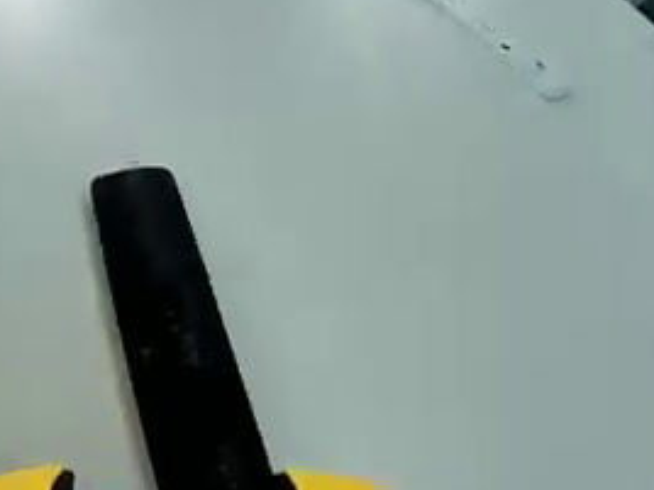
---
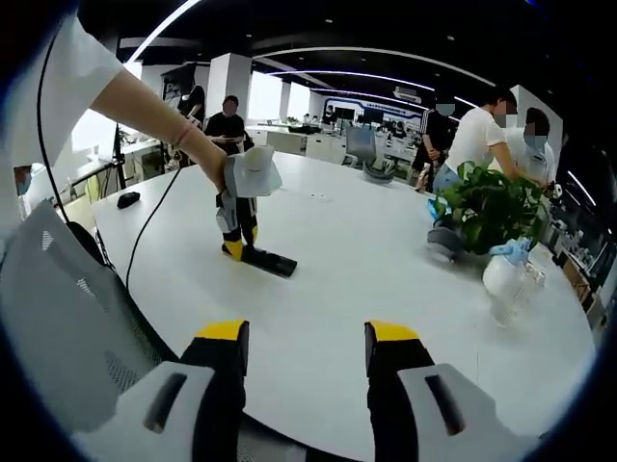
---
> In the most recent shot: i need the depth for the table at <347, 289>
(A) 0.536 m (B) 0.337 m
(B) 0.337 m
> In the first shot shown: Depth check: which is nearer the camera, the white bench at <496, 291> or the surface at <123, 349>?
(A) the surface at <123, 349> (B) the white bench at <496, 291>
(A) the surface at <123, 349>
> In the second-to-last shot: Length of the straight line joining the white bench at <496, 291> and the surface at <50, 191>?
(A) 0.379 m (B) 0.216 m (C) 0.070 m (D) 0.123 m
(B) 0.216 m
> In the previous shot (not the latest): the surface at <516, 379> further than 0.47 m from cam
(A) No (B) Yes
(A) No
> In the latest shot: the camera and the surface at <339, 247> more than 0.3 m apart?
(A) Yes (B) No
(A) Yes
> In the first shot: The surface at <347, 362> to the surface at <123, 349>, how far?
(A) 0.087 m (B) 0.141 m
(A) 0.087 m
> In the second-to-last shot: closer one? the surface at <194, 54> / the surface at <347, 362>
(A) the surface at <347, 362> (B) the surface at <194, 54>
(A) the surface at <347, 362>
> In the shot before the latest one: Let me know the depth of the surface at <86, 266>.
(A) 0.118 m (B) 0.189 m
(B) 0.189 m
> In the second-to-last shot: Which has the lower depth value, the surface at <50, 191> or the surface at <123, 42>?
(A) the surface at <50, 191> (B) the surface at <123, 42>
(A) the surface at <50, 191>
